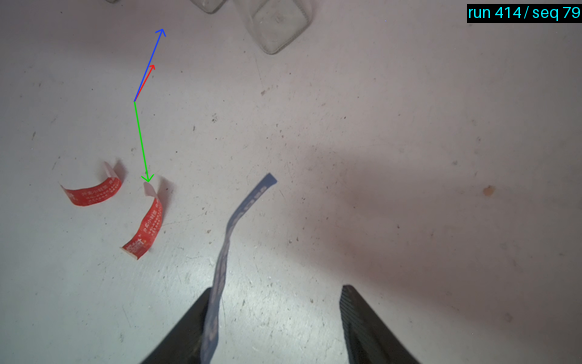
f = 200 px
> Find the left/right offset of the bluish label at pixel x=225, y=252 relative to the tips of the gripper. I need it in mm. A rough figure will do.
left by 51 mm
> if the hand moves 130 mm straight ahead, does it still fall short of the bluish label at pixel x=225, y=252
nope
